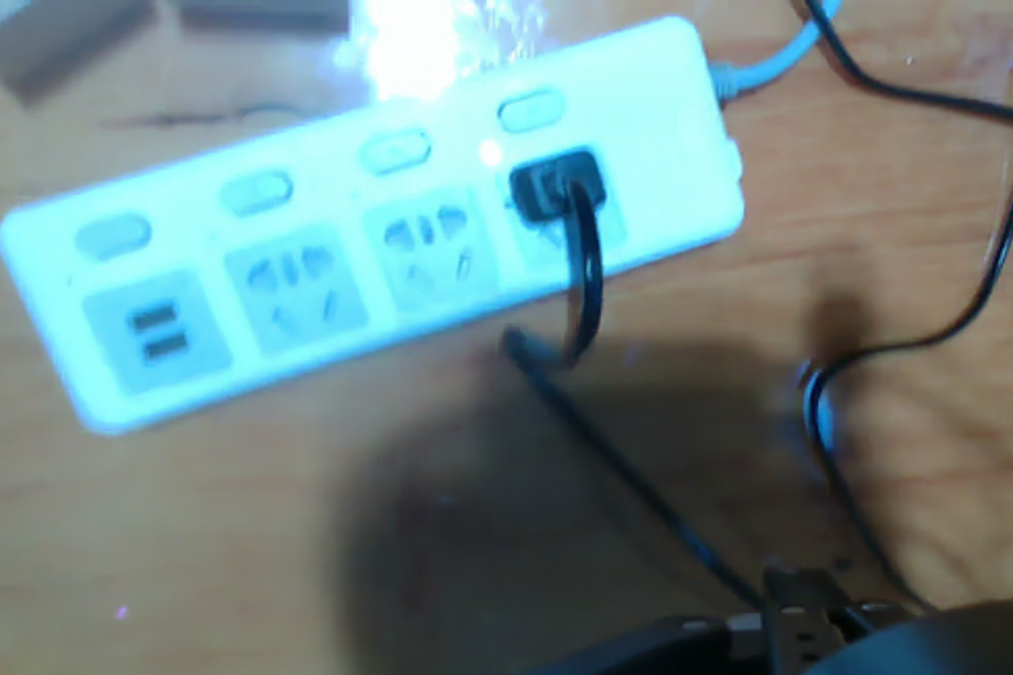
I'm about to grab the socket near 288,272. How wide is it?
3.3 centimetres
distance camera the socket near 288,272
28.0 centimetres
